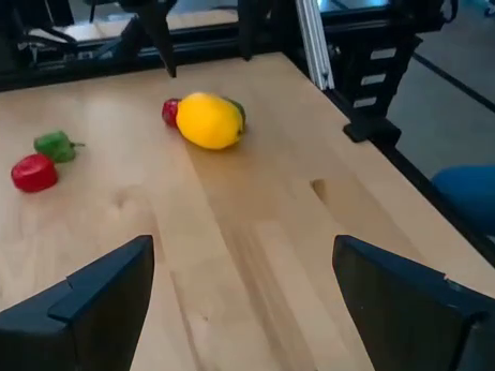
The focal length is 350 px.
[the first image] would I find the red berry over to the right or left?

left

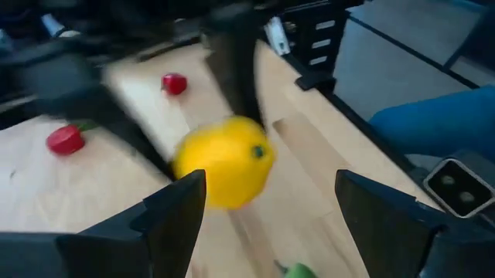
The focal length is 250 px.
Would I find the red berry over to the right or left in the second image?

left

